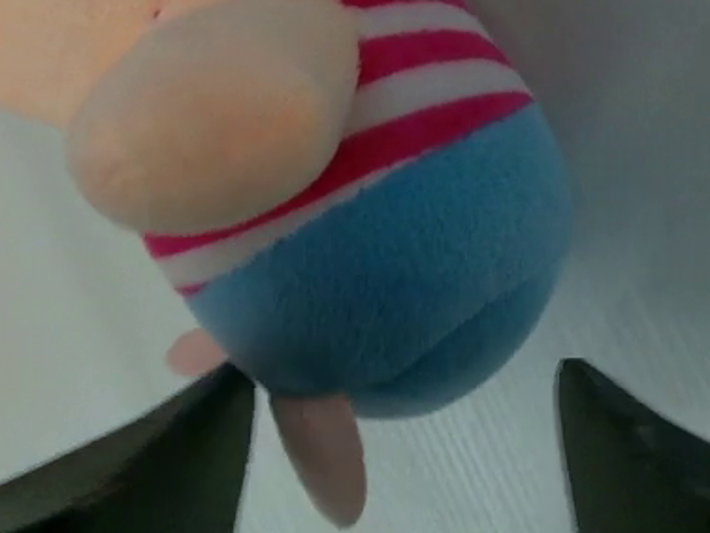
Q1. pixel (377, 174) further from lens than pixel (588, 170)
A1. No.

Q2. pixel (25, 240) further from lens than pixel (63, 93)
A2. Yes.

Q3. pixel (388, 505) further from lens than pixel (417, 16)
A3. Yes.

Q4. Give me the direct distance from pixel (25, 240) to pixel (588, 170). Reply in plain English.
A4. approx 0.202 meters

